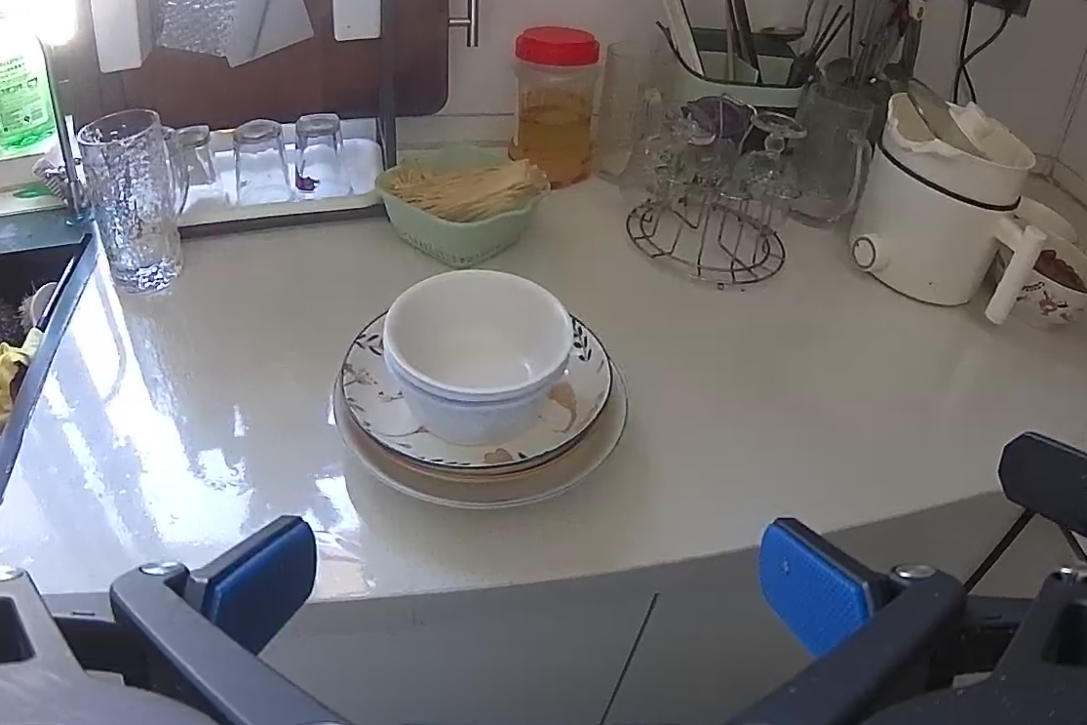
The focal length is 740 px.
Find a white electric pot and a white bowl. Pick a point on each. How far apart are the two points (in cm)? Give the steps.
White electric pot: pixel (933, 217), depth ≈ 64.9 cm
White bowl: pixel (473, 336), depth ≈ 50.7 cm
Gap in the image plane ≈ 45.6 cm
Depth gap = 64.9 - 50.7 = 14.2 cm
Distance = √(gap in the image plane² + depth gap²) = √(45.6² + 14.2²) = 47.8 cm
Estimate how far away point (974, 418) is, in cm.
57.7
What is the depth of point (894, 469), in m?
0.53
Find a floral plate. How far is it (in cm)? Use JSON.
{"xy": [375, 401], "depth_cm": 49.7}
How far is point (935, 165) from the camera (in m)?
0.62
